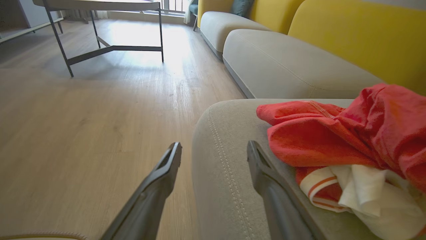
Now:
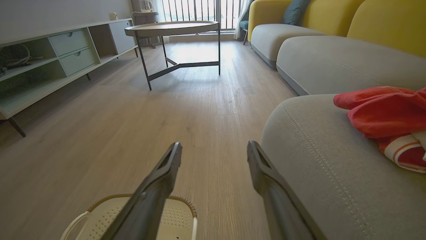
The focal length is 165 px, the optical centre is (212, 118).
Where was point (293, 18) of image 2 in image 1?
[241, 9]
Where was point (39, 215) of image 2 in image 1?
out of view
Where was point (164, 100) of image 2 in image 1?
[90, 90]
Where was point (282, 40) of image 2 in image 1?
[228, 31]
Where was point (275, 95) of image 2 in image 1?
[218, 89]
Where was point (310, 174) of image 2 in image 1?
[222, 208]
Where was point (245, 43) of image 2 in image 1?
[195, 29]
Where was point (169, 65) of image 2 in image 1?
[101, 46]
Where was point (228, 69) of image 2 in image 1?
[173, 56]
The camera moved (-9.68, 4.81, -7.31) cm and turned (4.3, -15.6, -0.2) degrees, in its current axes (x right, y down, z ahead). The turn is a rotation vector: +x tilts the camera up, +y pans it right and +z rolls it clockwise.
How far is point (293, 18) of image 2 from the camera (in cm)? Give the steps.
Same point in image 1: (241, 9)
Lens distortion: small
With the camera's turn undone = (241, 9) rotated by (-4.3, 15.6, 0.2) degrees = (289, 18)
Shift in x = 289 - 293 = -4 px, too small to triangulate
Depth by eye: about 194.5 cm
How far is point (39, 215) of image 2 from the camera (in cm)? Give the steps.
Same point in image 1: out of view, so can't triangulate
Depth by eye: about 55.8 cm
